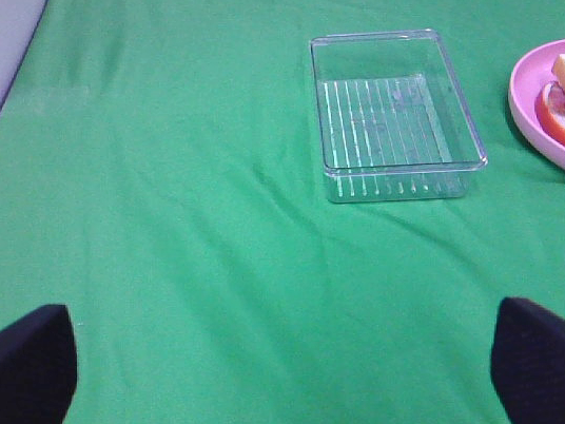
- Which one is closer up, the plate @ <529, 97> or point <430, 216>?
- Point <430, 216>, by the look of it.
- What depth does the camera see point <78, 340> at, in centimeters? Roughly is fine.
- That's 38 centimeters.
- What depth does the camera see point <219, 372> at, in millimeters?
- 365 millimeters.
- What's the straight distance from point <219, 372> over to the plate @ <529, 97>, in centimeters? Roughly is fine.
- Estimated: 40 centimeters.
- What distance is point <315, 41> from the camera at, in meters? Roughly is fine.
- Close to 0.54 meters.
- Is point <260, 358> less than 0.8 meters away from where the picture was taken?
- Yes
